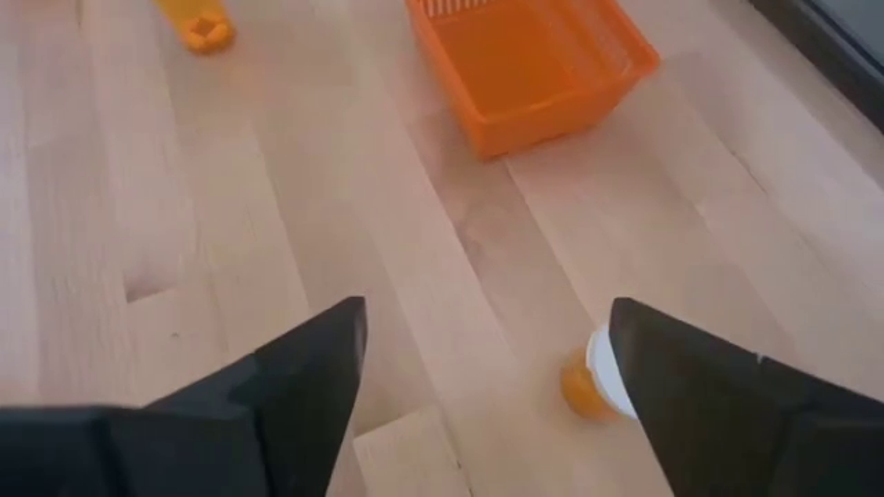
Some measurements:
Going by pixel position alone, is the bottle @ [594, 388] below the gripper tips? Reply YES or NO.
YES
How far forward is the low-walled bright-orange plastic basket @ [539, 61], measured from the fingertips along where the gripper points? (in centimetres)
24.8 centimetres
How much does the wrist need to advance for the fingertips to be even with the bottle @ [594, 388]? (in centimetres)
6.4 centimetres
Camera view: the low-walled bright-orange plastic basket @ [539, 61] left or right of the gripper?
Right
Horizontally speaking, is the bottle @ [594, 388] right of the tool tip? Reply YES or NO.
YES
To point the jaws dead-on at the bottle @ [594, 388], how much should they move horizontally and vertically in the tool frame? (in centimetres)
Right: 5.5 centimetres, down: 6.9 centimetres
